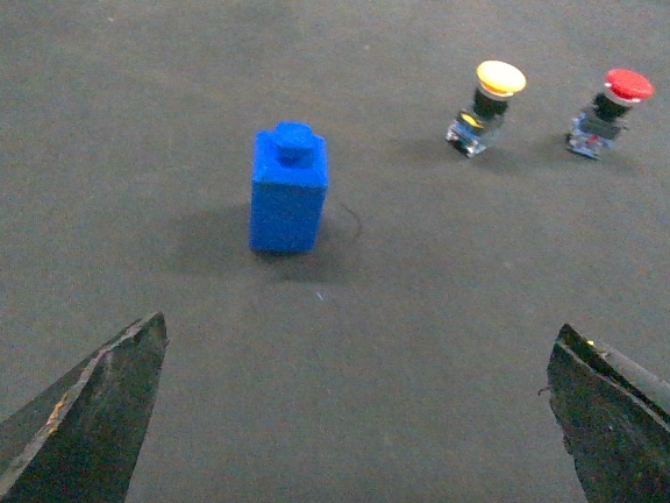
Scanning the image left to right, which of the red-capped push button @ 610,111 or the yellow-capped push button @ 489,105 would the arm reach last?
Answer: the red-capped push button
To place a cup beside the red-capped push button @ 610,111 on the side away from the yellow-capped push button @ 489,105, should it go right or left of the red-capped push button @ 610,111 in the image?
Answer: right
